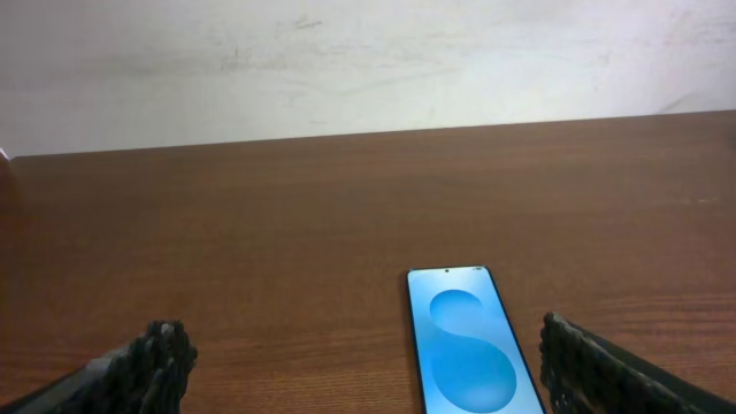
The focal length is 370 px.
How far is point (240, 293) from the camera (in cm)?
34.4
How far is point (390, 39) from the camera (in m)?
0.55
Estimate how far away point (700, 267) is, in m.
0.34
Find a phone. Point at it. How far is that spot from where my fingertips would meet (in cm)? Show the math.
Where the fingertips would meet: at (364, 340), depth ≈ 9.5 cm
Phone: at (474, 369), depth ≈ 26.6 cm
Ahead = object depth − fingertip depth = 26.6 − 9.5 = 17.1 cm
Right of the fingertips ≈ 7.7 cm
Down from the fingertips ≈ 8.2 cm
Straight-line distance = √(ahead² + right² + down²) = √(17.1² + 7.7² + 8.2²) = 20.5 cm
